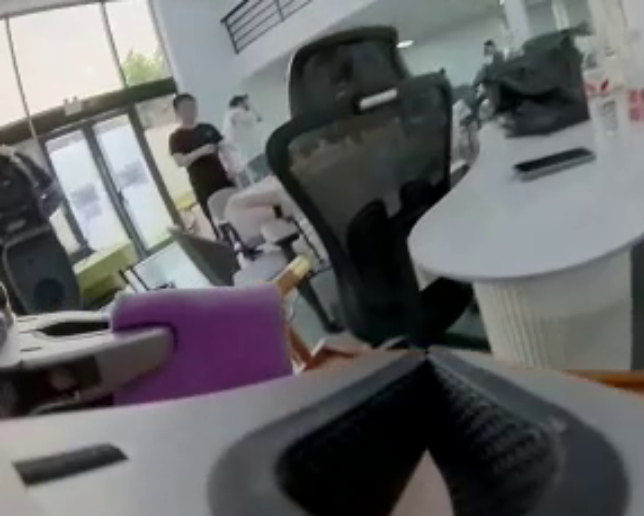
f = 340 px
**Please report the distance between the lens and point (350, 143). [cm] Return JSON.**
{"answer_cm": 69.4}

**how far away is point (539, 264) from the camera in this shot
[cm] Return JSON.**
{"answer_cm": 31.1}

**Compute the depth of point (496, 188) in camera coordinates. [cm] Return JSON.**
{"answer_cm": 53.1}

